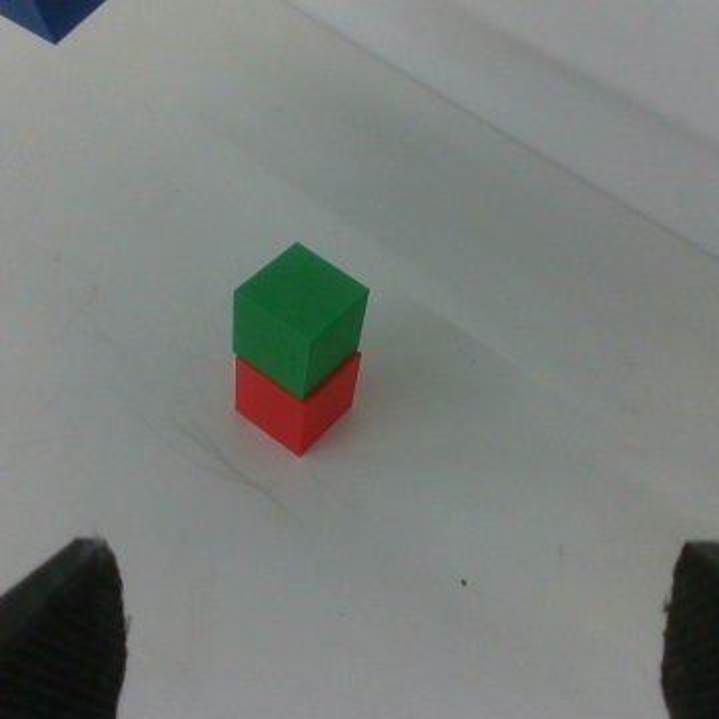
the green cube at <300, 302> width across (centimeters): 6.8
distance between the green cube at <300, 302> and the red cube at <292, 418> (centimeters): 8.2
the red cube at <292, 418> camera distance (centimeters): 51.1
